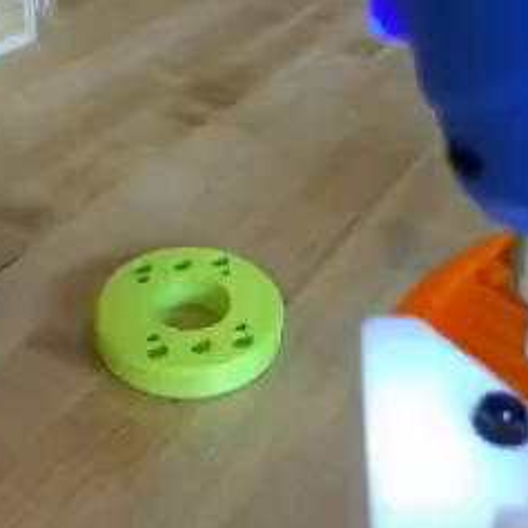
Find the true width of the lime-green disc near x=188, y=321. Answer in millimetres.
85

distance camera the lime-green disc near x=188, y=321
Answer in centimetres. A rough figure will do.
39

